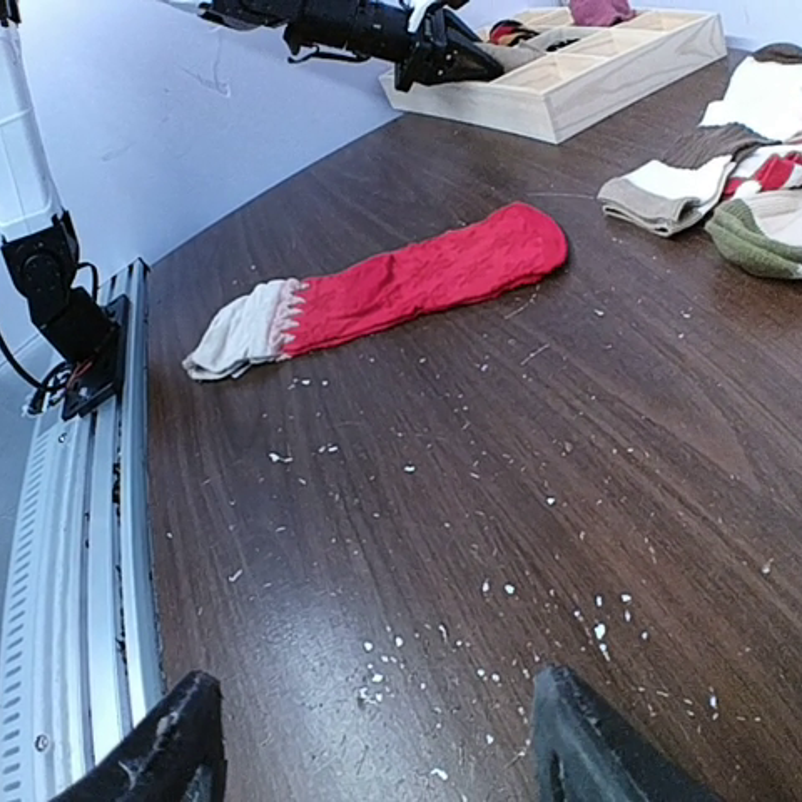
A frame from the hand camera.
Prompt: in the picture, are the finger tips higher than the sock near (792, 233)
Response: No.

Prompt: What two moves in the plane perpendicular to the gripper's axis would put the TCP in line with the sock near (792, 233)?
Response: 8.8 in right, 2.9 in up.

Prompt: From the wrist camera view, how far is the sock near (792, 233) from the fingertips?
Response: About 11.9 in.

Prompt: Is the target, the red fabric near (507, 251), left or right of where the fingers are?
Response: Right.

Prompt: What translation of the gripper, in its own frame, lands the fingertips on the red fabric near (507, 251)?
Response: 3.3 in right, 1.4 in up, 11.1 in forward.

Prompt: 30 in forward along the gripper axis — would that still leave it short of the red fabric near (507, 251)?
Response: No

